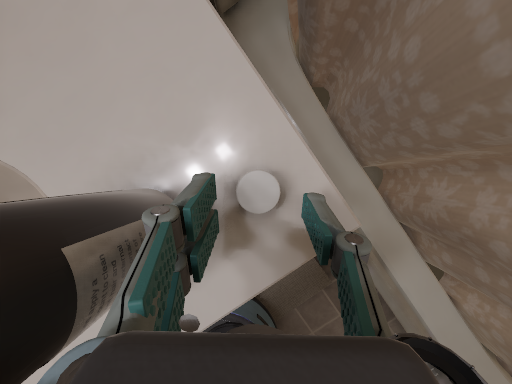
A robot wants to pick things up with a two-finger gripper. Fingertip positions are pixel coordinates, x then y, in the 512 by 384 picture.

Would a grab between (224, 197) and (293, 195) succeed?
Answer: Yes

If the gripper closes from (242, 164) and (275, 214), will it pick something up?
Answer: Yes

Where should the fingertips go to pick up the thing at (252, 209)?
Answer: [[227, 185], [290, 195]]

